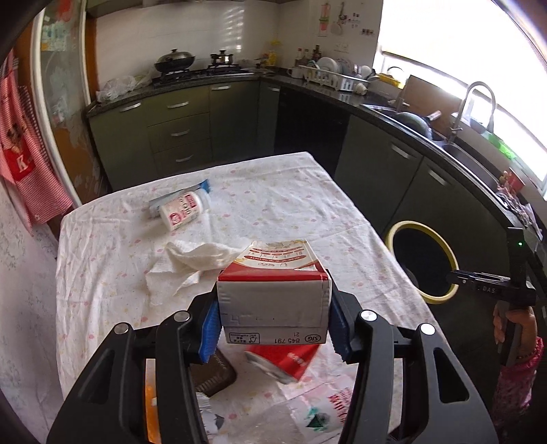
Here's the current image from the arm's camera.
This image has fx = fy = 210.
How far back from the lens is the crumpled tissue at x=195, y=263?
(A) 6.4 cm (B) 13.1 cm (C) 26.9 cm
(C)
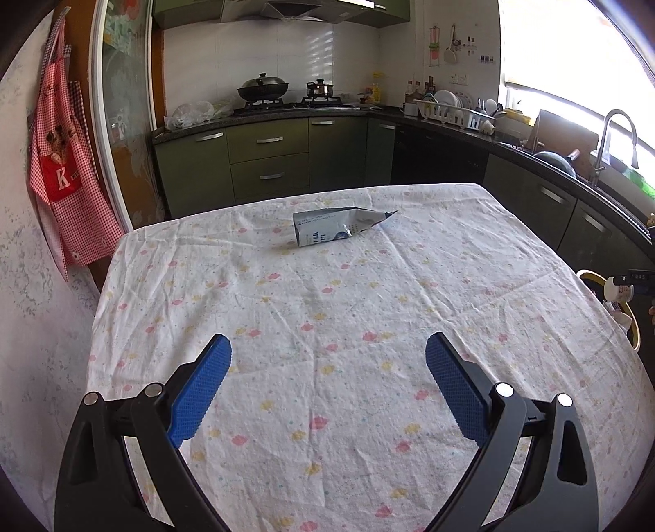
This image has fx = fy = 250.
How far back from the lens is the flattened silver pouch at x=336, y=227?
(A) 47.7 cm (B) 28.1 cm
(B)
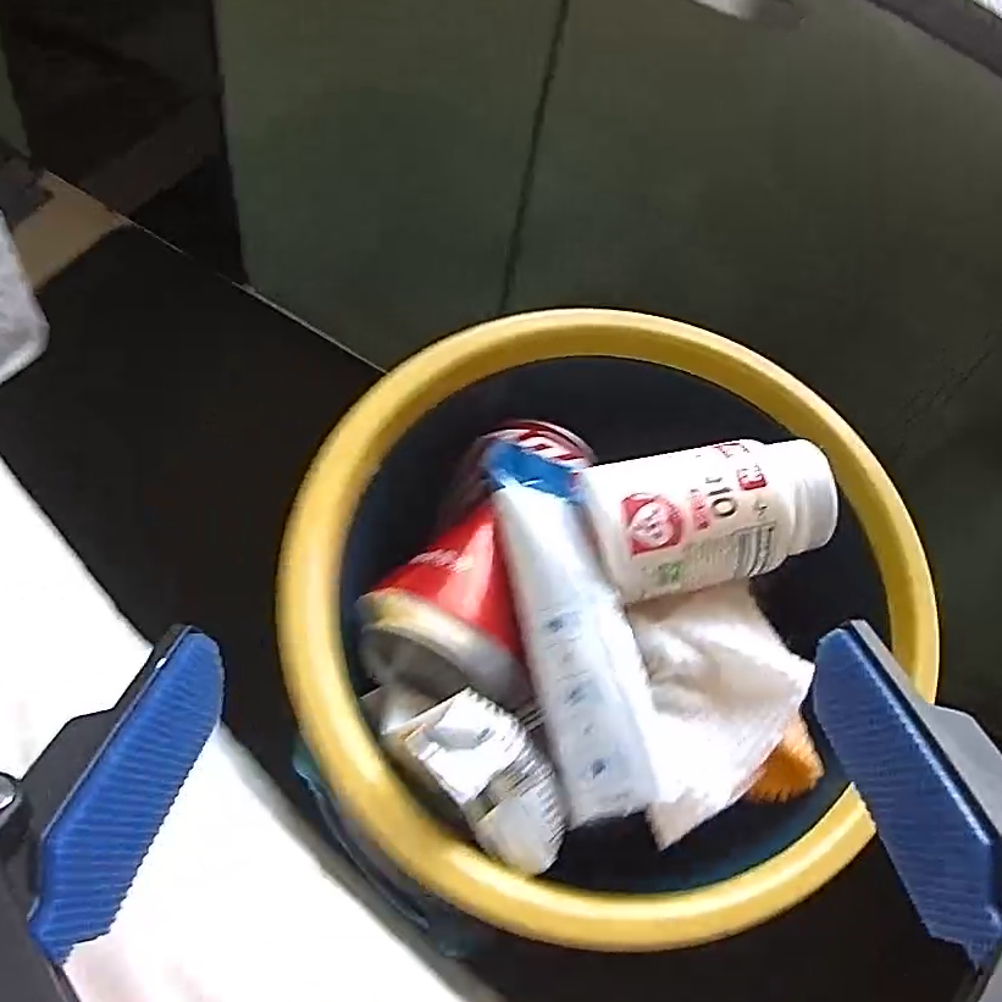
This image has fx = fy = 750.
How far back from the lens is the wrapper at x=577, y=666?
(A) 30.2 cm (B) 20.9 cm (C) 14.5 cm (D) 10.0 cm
(B)
